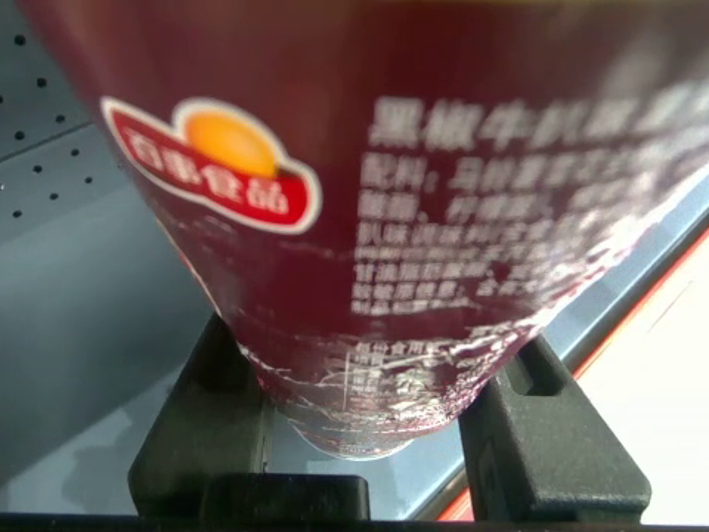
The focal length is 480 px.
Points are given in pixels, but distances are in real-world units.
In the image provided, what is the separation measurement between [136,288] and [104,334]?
0.03m

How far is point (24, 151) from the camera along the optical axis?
278 mm

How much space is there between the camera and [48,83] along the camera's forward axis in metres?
0.27

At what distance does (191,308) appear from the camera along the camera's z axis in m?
0.28

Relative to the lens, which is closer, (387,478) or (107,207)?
(387,478)

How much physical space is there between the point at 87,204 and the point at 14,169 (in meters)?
0.05

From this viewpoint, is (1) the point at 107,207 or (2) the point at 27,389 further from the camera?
(1) the point at 107,207

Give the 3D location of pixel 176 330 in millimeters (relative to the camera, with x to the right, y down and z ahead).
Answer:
(-104, 37, 273)

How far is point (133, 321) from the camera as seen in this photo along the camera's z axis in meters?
0.27

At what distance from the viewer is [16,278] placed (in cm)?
27.8

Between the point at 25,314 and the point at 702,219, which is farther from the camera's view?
the point at 702,219

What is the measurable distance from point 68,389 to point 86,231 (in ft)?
0.36

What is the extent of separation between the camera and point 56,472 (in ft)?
0.73

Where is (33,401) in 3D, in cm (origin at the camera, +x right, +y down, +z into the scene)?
(-16.9, 7.1, 23.9)

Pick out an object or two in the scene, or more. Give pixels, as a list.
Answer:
- can (440, 222)

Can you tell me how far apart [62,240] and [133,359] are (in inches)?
4.10

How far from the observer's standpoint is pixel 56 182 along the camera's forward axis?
0.30 m

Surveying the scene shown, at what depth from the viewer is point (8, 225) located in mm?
291
